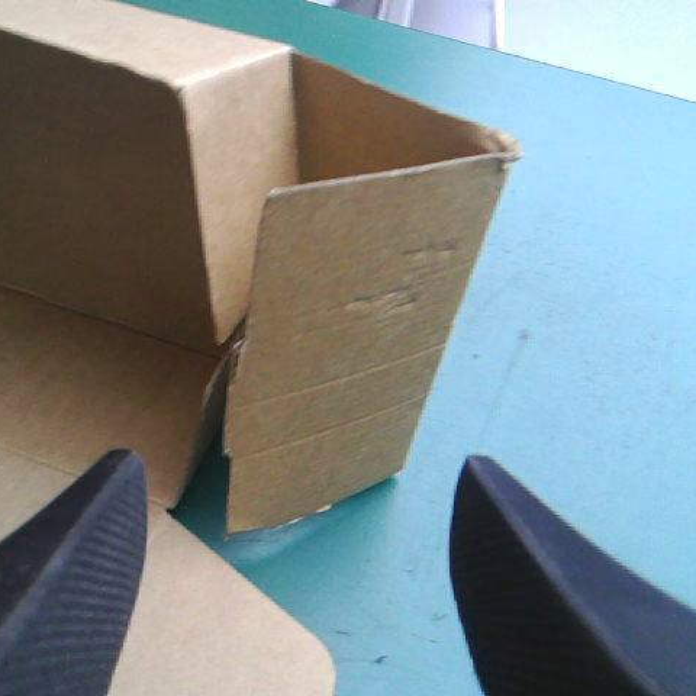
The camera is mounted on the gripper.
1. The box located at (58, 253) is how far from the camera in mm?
387 millimeters.
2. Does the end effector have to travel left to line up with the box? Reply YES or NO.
YES.
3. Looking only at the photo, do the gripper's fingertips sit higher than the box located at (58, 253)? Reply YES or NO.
NO.
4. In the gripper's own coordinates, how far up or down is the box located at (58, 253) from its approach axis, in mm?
Down by 33 millimeters.
